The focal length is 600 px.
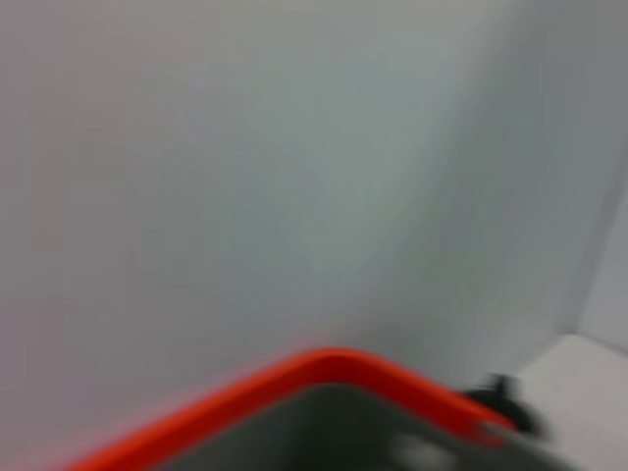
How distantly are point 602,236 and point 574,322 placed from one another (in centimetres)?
13.0

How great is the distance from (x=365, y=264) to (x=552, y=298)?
41.0 cm

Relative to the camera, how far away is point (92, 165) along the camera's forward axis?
0.257 m

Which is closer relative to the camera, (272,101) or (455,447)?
(272,101)

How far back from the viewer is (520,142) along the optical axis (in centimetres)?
52.7

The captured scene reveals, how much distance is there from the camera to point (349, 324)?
1.465 feet

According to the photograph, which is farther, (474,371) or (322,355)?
(474,371)

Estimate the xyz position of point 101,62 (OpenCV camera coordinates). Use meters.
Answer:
(-0.083, -0.072, 0.243)

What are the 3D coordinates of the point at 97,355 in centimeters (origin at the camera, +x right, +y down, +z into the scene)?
(-10.3, 5.7, 29.7)

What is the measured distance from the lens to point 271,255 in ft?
1.169

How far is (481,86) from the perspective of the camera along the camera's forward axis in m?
0.448

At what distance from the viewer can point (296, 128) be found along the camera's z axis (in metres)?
0.331

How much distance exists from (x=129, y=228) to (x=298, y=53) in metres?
0.125

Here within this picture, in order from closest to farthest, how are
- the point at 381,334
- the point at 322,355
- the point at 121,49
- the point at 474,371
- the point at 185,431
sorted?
the point at 121,49 → the point at 185,431 → the point at 322,355 → the point at 381,334 → the point at 474,371

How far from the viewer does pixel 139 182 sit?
0.276m

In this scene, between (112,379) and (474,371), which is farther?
(474,371)

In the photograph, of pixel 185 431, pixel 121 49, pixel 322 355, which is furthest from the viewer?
pixel 322 355

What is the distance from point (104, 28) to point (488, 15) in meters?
0.281

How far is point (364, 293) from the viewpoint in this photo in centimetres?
44.5

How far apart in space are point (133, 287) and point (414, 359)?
32.4 centimetres

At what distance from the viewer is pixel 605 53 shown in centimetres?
58.1

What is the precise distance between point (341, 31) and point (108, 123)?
14.1 centimetres

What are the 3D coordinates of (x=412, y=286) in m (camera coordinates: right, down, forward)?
(0.086, 0.038, 0.493)
